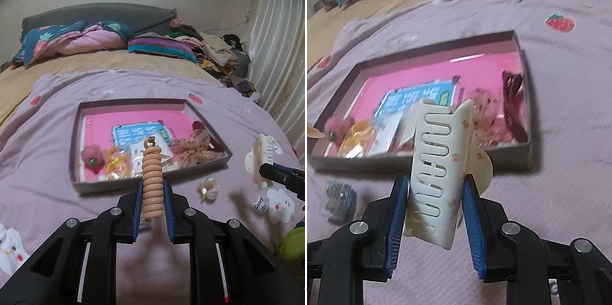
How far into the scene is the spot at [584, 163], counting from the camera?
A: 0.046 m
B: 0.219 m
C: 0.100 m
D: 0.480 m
B

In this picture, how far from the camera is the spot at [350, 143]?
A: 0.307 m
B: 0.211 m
A

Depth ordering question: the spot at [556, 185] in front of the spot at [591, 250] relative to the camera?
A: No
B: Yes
A

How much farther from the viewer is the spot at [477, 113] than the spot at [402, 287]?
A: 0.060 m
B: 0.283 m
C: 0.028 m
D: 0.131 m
A

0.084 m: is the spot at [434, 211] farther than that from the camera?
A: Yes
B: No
A

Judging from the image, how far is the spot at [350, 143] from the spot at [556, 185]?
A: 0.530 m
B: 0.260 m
B

